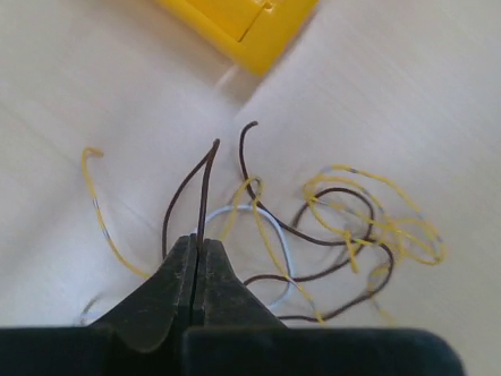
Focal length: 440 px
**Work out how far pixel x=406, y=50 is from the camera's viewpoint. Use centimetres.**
22.6 cm

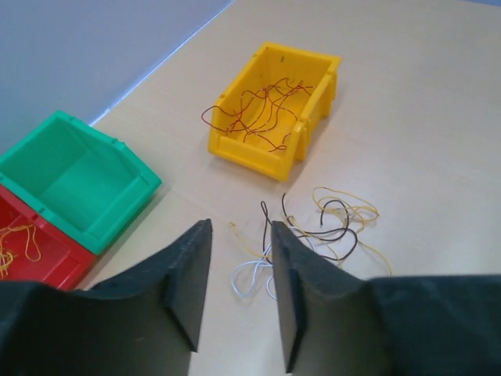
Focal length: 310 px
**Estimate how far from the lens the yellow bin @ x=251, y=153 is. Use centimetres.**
39.2 cm

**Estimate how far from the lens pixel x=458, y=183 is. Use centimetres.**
37.6 cm

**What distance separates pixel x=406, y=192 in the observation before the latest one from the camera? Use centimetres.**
22.3 cm

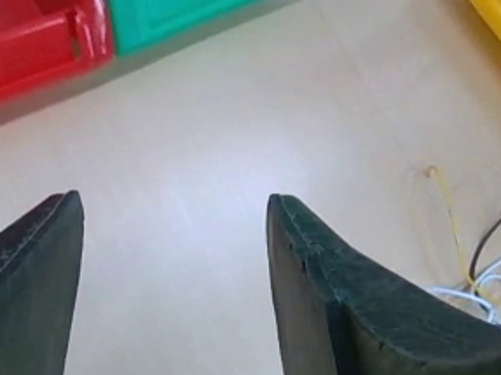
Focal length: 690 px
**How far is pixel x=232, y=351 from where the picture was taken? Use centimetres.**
29.0 cm

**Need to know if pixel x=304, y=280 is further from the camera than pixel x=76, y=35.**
nope

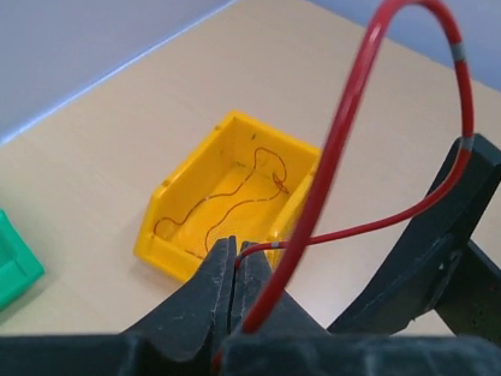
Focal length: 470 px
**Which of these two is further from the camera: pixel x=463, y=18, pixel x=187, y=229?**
pixel x=463, y=18

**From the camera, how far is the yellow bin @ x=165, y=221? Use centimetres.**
46.4 cm

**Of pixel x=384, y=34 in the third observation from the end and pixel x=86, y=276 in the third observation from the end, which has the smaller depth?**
pixel x=86, y=276 in the third observation from the end

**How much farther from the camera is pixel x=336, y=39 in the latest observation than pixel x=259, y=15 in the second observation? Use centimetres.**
10.9 cm

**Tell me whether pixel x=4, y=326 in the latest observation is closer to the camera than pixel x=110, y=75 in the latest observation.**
yep

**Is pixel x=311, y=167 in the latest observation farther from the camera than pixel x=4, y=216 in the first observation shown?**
yep

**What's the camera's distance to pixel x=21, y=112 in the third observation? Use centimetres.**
28.3 cm

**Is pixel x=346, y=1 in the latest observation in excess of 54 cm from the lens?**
yep

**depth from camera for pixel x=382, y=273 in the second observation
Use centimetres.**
33.3 cm

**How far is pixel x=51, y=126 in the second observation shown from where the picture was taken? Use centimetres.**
41.7 cm

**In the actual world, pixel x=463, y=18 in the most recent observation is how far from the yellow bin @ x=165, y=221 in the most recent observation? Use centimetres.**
53.1 cm

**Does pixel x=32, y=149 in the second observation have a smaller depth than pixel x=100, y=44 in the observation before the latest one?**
nope

